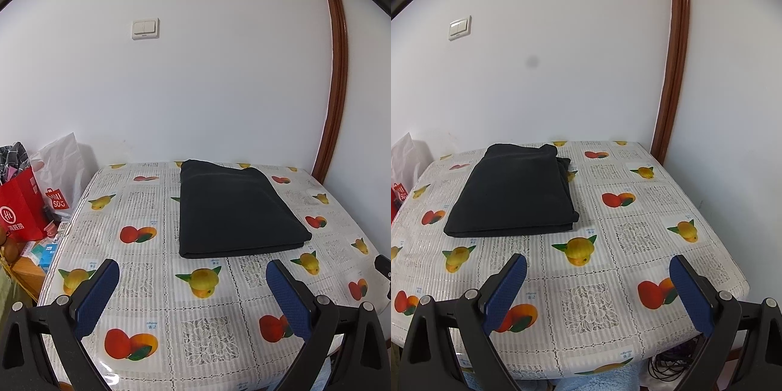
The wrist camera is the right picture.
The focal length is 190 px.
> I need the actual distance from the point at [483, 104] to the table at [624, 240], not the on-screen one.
Approx. 64.1 centimeters.
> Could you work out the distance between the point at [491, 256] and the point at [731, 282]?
Approx. 45.4 centimeters.
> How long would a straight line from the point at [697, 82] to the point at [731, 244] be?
Approx. 53.8 centimeters.
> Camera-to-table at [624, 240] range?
Approx. 33.9 centimeters.
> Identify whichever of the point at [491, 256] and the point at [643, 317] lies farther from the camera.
The point at [491, 256].
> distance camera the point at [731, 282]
Approx. 24.3 centimeters.
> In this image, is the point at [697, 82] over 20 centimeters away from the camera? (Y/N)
Y.
